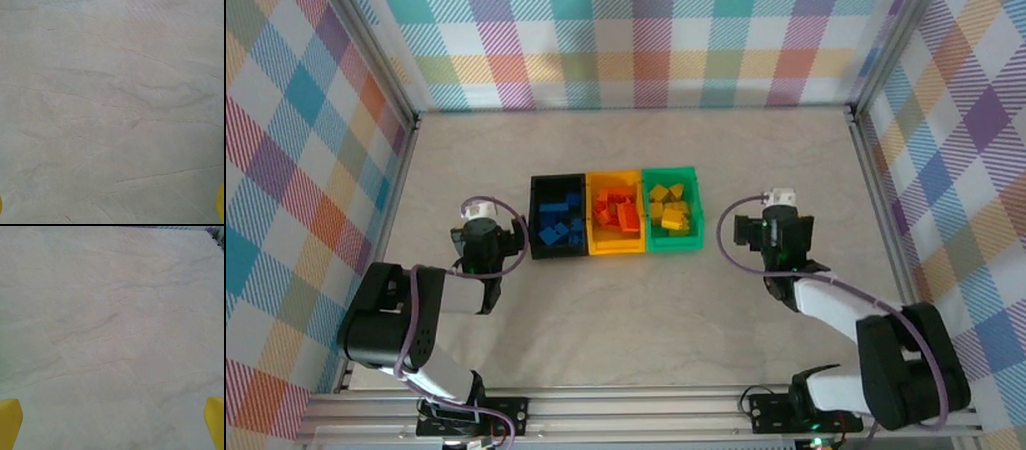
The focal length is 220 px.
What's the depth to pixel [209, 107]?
0.20 m
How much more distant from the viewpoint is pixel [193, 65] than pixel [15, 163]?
0.07 m
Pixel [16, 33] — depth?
0.27 m
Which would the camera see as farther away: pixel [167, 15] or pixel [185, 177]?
pixel [167, 15]
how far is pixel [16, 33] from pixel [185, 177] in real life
0.26 m
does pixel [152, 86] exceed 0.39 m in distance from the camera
no
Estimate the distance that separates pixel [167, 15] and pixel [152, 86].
0.14 m
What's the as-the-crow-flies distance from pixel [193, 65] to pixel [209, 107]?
0.06 m
